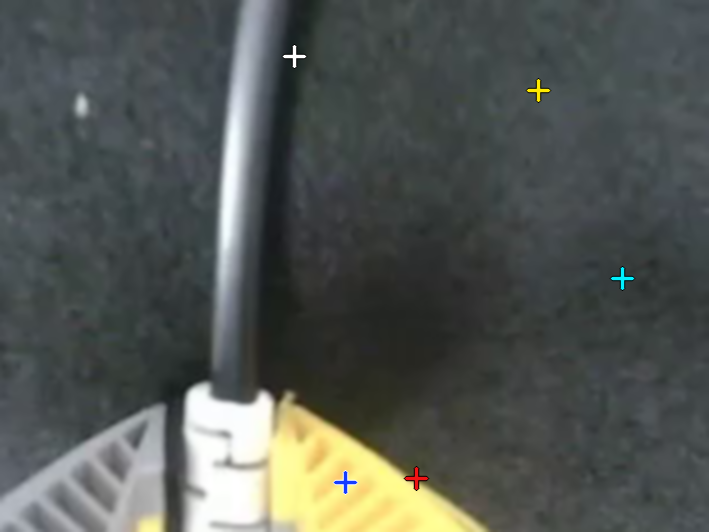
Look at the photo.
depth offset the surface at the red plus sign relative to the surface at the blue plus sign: 2.2 cm.
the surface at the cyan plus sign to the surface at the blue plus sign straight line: 4.2 cm.
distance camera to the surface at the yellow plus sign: 11.8 cm.
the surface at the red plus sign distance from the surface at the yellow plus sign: 4.9 cm.
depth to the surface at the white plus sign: 11.5 cm.
